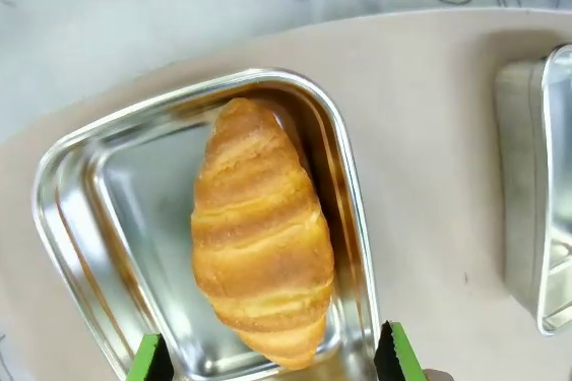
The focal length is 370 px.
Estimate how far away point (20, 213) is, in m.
0.188
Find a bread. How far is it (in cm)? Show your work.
Pixel: (263, 265)
Edge pixels: (192, 237), (328, 230)
Span in the image = sqrt((328 - 192)**2 + (237 - 230)**2) = 136 px
Actual span ~ 6.1 cm
Distance = focal length * actual span / span in the image = 370 * 6.1 / 136 = 16.6 cm
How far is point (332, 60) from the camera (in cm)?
16.9
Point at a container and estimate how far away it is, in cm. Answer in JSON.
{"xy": [112, 197], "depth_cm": 18.5}
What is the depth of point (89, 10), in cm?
86.4
